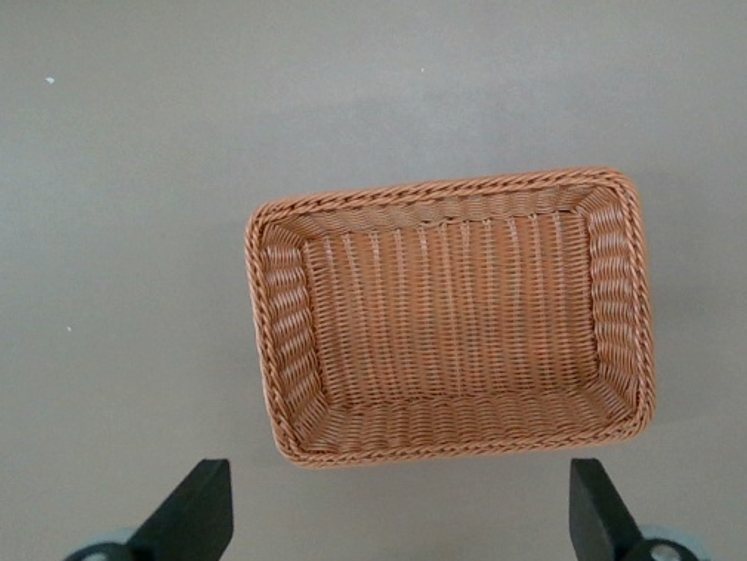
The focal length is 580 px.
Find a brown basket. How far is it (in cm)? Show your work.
Location: (448, 184)
Opposite edges: (257, 336), (649, 300)
Size in the image = sqrt((649 - 257)^2 + (336 - 300)^2) = 394 px
Actual size: about 33.9 cm
Depth = focal length * actual size / size in the image = 580 * 33.9 / 394 = 49.9 cm
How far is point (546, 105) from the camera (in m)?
0.543
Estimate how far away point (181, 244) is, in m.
0.566
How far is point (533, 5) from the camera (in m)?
0.535
